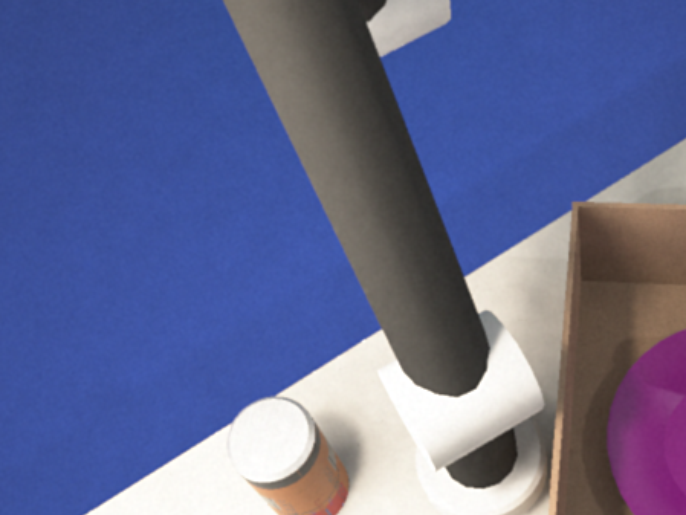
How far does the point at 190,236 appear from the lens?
1.79m

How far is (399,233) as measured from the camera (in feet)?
1.81

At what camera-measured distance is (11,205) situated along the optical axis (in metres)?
1.92

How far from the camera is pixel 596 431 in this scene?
79.0 cm

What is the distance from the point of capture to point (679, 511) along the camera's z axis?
0.73 m

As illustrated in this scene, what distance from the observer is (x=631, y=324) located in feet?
2.73

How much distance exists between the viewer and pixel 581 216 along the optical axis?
0.78 m
